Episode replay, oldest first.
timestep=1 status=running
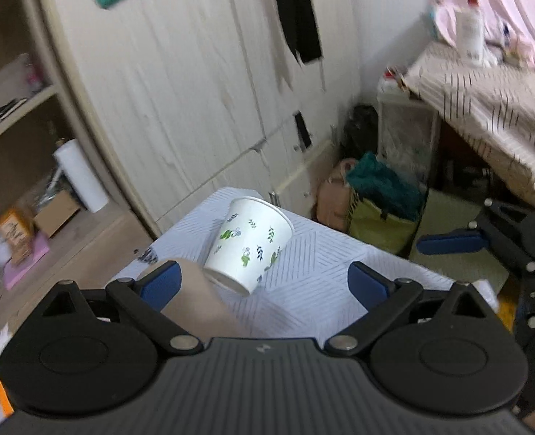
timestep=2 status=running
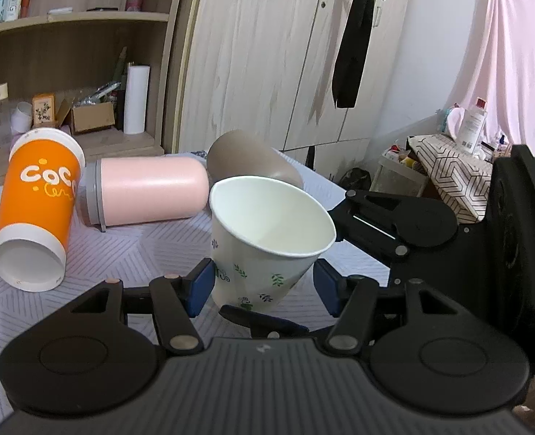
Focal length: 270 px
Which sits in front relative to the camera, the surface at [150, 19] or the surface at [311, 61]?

the surface at [150, 19]

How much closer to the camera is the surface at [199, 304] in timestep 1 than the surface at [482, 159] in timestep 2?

19.7 inches

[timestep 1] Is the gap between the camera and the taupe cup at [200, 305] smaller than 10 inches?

yes

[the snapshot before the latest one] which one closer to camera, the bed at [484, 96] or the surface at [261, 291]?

the surface at [261, 291]

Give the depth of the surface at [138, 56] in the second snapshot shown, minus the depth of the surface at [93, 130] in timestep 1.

6.9 inches

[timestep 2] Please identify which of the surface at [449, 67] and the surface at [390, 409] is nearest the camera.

the surface at [390, 409]

